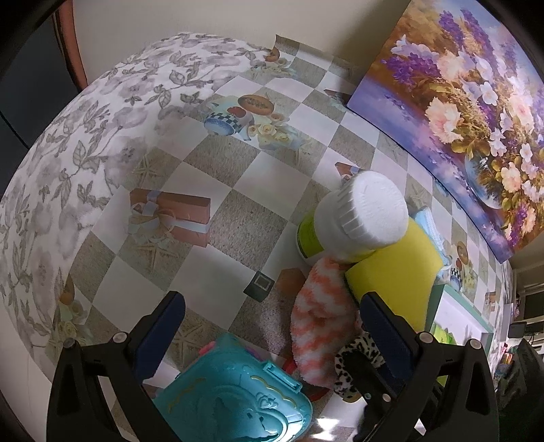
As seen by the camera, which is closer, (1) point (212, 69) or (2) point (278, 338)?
(2) point (278, 338)

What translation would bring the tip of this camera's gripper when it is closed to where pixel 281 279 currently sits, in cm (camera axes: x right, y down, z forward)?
(1.0, 0.8, 6.1)

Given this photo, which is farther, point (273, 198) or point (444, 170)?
point (444, 170)

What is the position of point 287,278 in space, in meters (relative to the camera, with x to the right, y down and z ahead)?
(0.016, 0.043, 0.193)

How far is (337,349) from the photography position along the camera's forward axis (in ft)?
0.485

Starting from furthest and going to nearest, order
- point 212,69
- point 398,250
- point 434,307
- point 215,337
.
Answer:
point 212,69
point 434,307
point 215,337
point 398,250

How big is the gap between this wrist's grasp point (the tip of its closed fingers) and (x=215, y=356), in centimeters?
5.6

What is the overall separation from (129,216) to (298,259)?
0.586 ft

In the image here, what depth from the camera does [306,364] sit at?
0.472 ft

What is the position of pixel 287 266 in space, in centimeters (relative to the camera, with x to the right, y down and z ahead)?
(1.6, 3.1, 19.7)

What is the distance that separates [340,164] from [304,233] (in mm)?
128

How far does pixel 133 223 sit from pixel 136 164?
7.4 cm

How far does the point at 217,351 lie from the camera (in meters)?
0.098

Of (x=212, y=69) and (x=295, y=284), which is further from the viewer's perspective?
(x=212, y=69)

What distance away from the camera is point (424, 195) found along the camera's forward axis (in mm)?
267

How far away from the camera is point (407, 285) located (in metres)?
0.128

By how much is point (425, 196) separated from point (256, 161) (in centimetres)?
27.0

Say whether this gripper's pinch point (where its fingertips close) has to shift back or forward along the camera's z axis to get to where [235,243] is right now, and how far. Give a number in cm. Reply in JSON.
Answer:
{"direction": "forward", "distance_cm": 6.3}

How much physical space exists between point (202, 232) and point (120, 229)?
0.296 feet

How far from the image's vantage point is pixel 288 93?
27.1 cm

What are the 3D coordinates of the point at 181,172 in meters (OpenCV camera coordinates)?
(-0.096, -0.066, 0.202)

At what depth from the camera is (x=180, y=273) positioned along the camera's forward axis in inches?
6.90

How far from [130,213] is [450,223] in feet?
1.547

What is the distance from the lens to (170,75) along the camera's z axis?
246mm

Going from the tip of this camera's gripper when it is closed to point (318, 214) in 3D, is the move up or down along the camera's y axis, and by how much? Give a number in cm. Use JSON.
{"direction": "up", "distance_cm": 4.9}

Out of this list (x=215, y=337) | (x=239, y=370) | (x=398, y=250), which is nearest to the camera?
(x=239, y=370)

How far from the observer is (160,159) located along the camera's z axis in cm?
20.2
